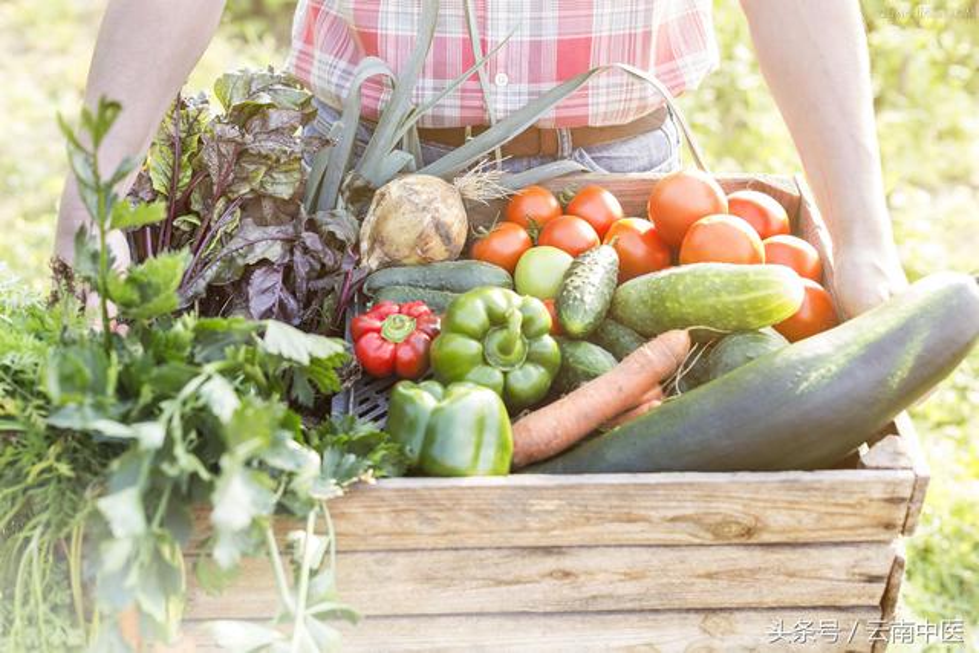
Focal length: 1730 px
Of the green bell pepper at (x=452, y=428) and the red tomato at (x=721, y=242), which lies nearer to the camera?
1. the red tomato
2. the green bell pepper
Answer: 2
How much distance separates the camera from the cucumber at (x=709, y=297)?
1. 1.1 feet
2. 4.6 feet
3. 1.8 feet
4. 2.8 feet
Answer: 2
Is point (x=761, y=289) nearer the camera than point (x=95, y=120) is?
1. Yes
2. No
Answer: 2
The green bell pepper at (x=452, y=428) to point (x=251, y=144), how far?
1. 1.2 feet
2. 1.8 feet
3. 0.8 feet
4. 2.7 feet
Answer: 1
